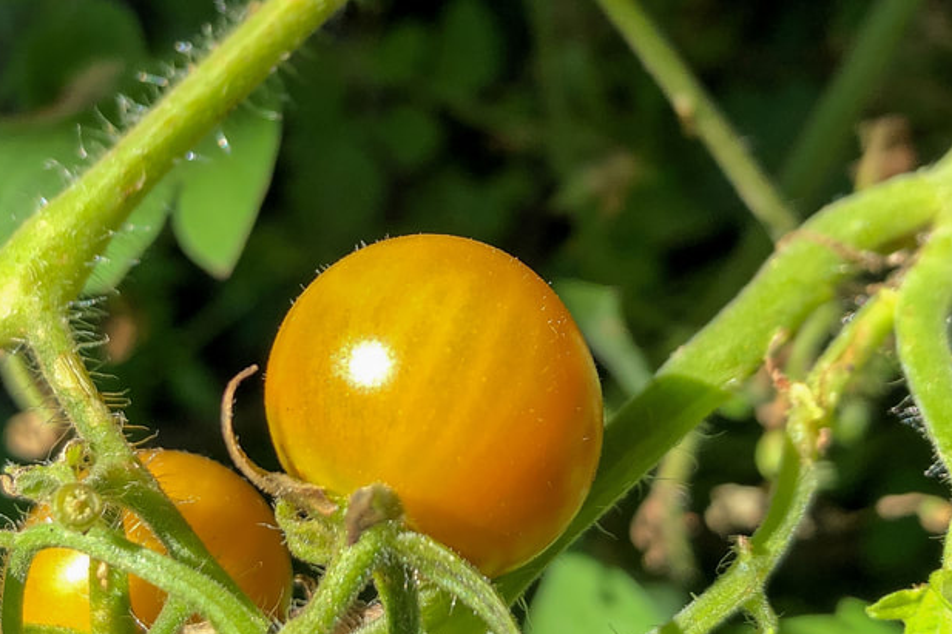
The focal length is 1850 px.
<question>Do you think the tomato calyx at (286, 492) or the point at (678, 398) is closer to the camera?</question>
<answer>Should be the tomato calyx at (286, 492).</answer>
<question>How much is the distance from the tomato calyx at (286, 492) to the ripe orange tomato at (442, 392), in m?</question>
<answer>That's roughly 0.012 m.</answer>
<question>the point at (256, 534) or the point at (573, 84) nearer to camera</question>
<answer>The point at (256, 534) is closest.</answer>
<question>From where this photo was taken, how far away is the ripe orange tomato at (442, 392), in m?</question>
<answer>Around 0.120 m.</answer>
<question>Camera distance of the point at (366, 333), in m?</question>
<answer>It's roughly 0.121 m from the lens.</answer>
